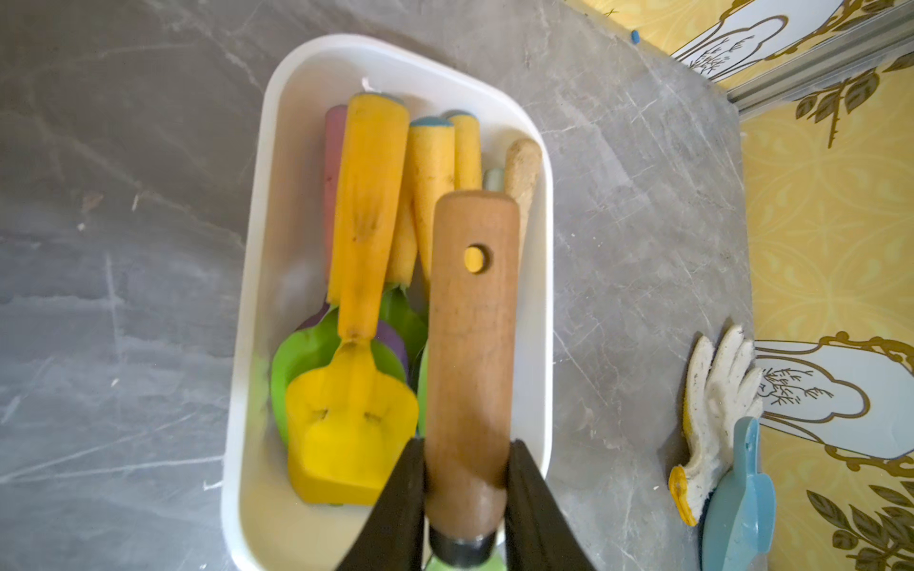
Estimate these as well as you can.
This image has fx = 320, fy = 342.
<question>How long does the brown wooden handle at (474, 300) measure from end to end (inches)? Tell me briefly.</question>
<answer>3.0 inches end to end.</answer>
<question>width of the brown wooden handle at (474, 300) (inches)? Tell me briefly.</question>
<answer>0.8 inches</answer>
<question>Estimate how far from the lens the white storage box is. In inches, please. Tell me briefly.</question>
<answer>The white storage box sits about 5.7 inches away.</answer>
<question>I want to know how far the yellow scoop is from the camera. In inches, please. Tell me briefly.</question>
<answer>5.8 inches.</answer>
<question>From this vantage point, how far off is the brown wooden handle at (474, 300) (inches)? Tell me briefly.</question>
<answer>Somewhere near 2.9 inches.</answer>
